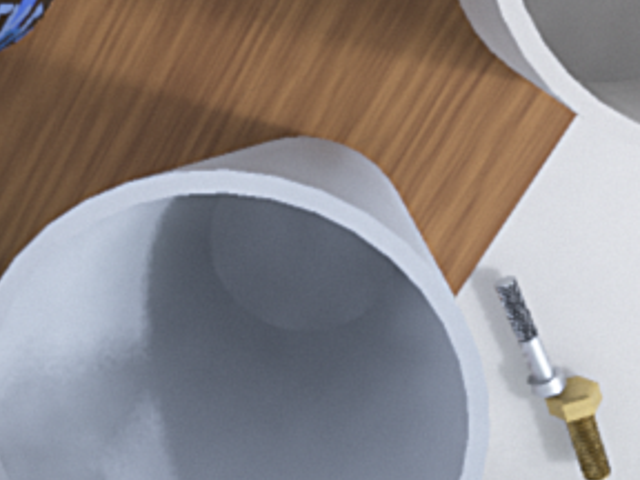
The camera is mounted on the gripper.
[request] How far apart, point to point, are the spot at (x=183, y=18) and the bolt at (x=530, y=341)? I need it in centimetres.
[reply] 11.5cm
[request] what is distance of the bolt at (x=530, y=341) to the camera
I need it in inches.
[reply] 8.1in
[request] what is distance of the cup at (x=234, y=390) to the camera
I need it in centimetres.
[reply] 18.5cm
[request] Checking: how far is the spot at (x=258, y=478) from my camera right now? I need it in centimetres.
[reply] 16.2cm
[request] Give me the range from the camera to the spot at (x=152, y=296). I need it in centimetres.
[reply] 17.7cm
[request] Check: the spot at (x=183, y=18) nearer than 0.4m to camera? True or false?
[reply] true
